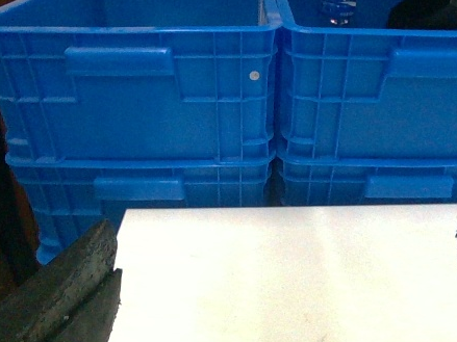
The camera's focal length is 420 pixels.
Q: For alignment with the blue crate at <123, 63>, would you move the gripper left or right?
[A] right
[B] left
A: B
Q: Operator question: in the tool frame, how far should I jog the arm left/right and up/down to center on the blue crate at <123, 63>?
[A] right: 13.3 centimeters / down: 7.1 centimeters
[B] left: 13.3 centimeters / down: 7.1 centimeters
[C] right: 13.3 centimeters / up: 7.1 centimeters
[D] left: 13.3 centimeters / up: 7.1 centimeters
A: B
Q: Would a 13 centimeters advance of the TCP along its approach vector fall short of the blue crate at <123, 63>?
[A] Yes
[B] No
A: A
